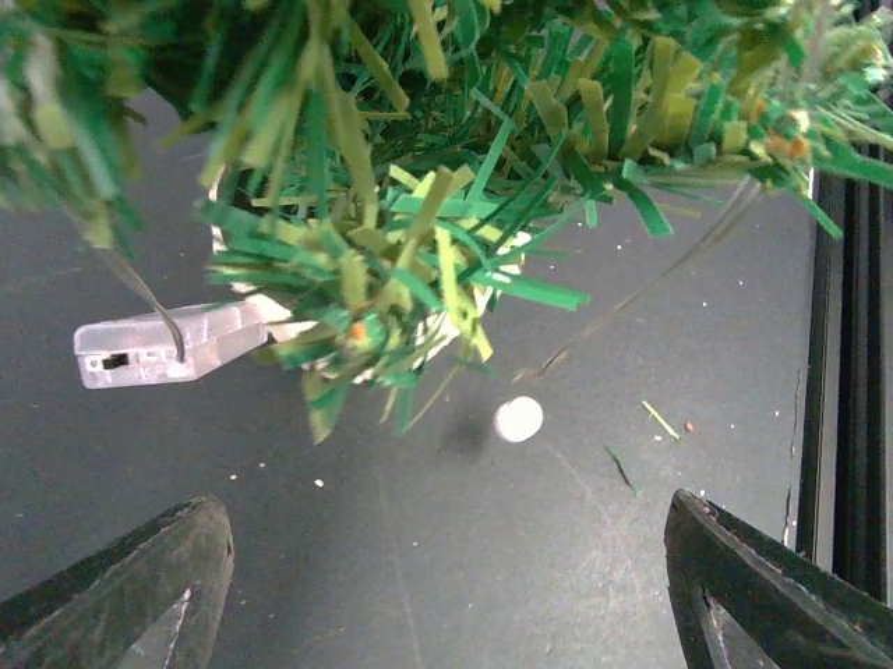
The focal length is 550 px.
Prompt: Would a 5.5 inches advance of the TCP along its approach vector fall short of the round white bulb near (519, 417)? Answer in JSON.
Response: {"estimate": false}

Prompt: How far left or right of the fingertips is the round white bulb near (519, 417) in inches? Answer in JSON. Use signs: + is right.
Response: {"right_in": 1.0}

